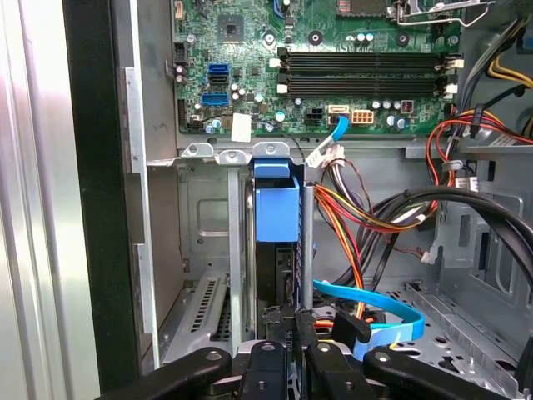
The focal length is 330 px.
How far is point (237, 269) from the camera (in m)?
0.17
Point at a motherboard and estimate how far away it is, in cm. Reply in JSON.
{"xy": [289, 66], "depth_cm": 27.9}
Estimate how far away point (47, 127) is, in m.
0.31
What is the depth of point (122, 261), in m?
0.14
